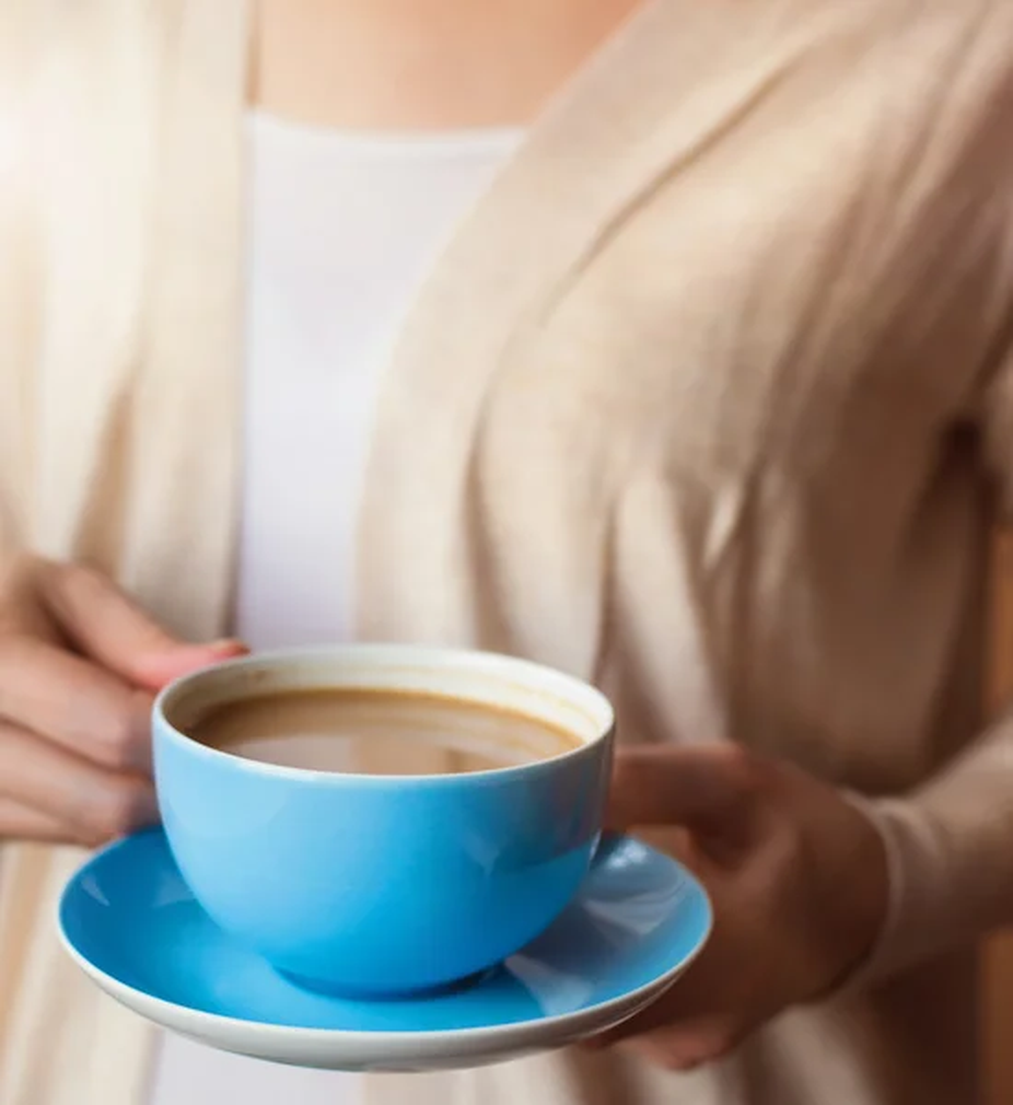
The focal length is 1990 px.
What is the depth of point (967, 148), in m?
0.585
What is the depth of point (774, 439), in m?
0.594
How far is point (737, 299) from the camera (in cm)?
58.5
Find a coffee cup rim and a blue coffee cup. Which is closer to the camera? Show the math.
Coffee cup rim: at (409, 662), depth ~ 49.1 cm
Blue coffee cup: at (384, 833), depth ~ 42.1 cm
Compare the depths: 42.1 < 49.1
Answer: blue coffee cup
